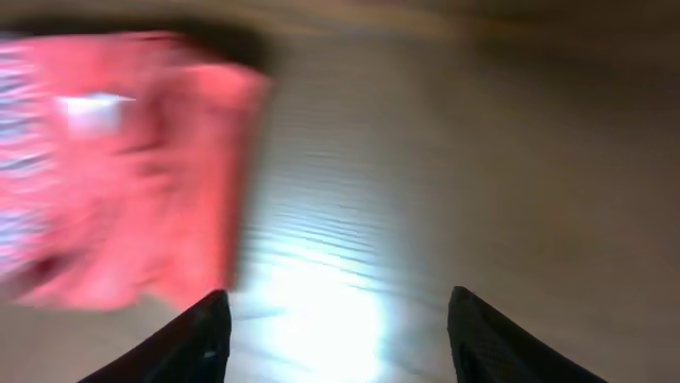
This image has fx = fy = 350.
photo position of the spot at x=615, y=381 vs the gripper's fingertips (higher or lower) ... lower
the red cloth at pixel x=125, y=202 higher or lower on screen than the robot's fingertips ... higher
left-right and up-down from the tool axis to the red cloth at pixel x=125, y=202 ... left 145 millimetres, down 34 millimetres
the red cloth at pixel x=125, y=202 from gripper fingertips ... 201 millimetres
